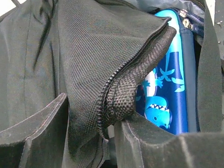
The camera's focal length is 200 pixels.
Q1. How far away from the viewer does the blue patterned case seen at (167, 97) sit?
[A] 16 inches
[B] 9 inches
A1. B

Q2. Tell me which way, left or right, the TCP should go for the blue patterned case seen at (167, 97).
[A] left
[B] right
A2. B

